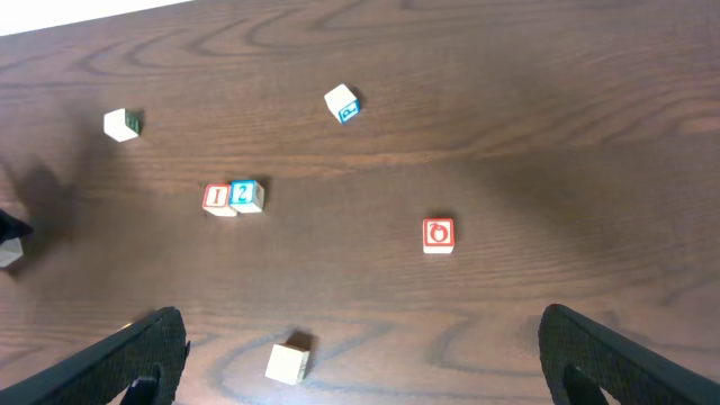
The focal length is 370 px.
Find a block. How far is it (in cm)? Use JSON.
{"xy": [288, 358], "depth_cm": 35.6}
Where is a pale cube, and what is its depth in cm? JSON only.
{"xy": [341, 100], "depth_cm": 45.1}
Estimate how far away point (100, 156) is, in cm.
51.8
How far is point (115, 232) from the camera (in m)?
0.471
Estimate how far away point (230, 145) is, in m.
0.490
